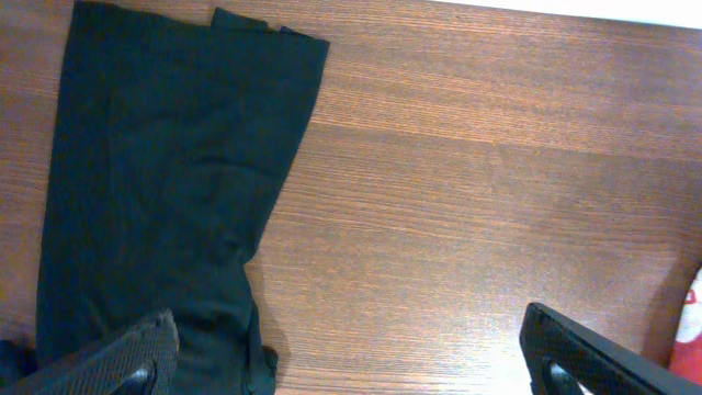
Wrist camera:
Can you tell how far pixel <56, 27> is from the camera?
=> 37.1 cm
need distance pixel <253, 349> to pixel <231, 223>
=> 12.3 cm
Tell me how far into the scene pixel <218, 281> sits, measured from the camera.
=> 34.8 cm
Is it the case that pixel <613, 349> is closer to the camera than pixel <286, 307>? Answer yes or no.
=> yes
